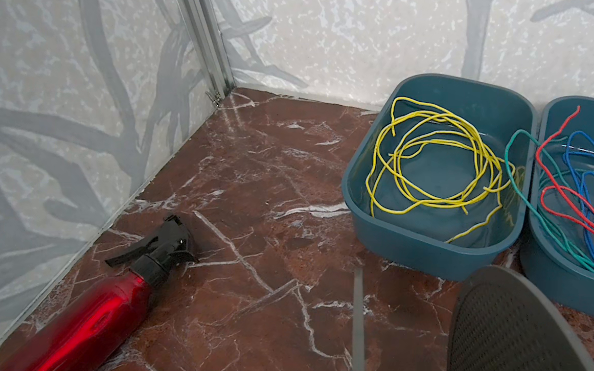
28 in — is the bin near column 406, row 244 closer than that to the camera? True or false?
True.
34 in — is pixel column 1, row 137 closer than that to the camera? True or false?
True.
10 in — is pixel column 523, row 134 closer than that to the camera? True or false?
False.
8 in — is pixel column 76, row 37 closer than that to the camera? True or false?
False.
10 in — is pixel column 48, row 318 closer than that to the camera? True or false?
False.
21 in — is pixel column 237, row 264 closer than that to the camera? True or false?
True.
